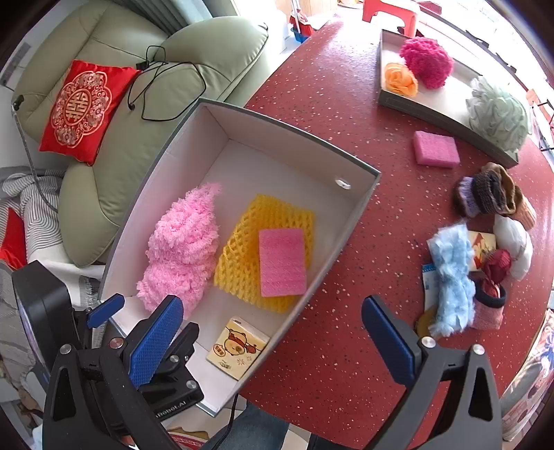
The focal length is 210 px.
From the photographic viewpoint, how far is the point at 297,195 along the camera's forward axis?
0.256 m

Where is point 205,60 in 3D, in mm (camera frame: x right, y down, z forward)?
(-179, -479, 409)

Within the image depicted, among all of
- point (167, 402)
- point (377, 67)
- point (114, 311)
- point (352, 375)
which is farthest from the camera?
point (377, 67)

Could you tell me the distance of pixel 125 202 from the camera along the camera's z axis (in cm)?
49.7

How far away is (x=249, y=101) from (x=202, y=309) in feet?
1.057

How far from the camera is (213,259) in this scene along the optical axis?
25.2 cm

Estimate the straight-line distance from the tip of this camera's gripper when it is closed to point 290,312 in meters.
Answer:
0.122

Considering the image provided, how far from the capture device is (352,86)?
256 mm

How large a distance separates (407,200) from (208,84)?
0.536 metres

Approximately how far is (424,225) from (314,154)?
171 mm

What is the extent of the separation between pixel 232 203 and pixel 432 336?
0.313 m

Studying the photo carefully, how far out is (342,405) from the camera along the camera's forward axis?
0.218m

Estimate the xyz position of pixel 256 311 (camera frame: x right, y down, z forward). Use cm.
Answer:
(-1.9, 9.4, 25.4)

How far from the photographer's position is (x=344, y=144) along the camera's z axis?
0.252 meters

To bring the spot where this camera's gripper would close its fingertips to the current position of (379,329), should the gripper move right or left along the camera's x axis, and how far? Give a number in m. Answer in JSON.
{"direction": "right", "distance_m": 0.050}

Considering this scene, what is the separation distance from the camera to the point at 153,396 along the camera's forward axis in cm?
9.5

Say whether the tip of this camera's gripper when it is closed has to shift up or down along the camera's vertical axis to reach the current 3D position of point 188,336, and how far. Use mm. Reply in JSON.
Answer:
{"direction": "down", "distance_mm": 47}

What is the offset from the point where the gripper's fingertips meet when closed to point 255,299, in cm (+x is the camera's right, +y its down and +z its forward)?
(-1.9, 3.4, 10.2)

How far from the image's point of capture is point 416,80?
0.643 feet

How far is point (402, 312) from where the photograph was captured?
218 millimetres

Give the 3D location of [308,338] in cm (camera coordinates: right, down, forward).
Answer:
(4.6, 12.6, 24.0)

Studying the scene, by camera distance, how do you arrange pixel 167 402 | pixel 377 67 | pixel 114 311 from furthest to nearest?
pixel 377 67 → pixel 114 311 → pixel 167 402

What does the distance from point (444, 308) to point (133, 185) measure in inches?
27.61

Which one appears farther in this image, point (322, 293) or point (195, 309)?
point (195, 309)

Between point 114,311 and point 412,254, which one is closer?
point 114,311

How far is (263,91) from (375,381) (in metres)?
0.462
